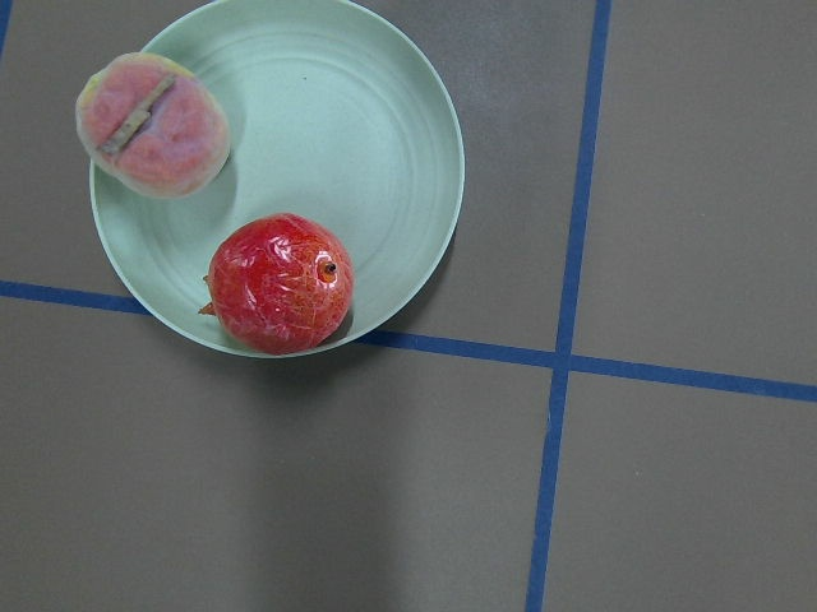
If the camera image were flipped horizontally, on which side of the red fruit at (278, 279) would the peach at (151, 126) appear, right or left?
right

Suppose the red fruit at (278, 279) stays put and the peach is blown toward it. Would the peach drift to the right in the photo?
yes

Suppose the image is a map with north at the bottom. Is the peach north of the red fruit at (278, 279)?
no

